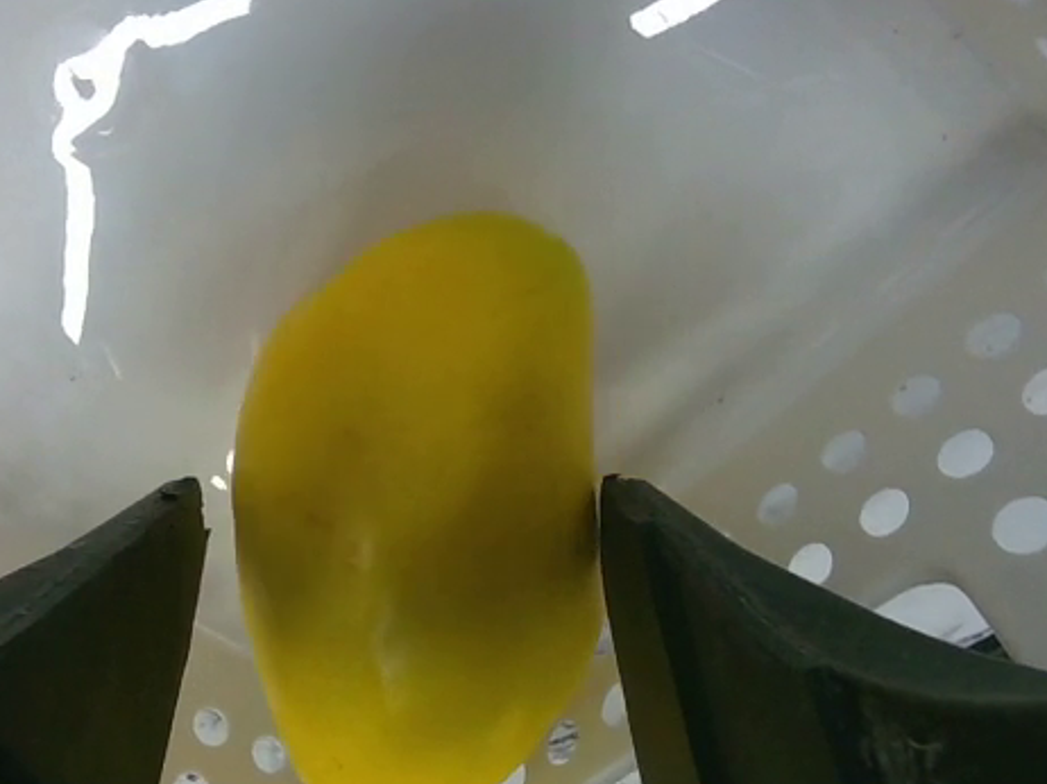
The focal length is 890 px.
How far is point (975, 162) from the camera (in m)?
0.140
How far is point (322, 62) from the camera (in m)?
0.138
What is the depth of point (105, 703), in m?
0.100
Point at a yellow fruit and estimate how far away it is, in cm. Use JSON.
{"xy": [418, 506], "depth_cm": 12.7}
